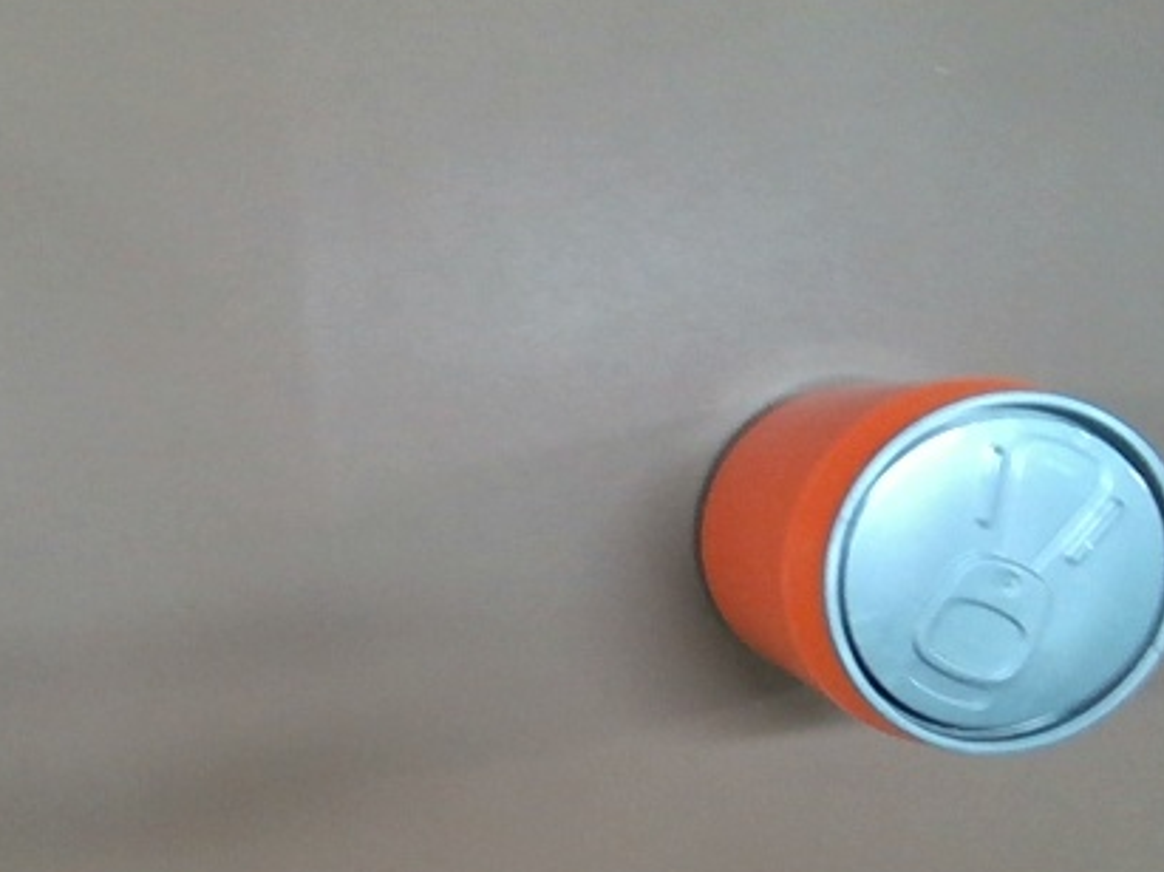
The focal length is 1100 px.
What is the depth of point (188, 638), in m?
0.716
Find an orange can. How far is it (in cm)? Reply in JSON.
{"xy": [953, 553], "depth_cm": 49.2}
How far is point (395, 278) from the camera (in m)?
0.677
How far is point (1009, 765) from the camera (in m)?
0.720
